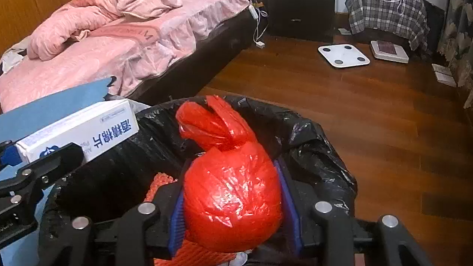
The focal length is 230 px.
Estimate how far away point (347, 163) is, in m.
0.797
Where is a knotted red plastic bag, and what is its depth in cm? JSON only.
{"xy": [233, 212], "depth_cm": 7.9}
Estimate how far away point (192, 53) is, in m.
1.087
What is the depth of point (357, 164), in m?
0.784
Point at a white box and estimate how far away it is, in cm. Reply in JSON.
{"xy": [100, 126], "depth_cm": 15.0}
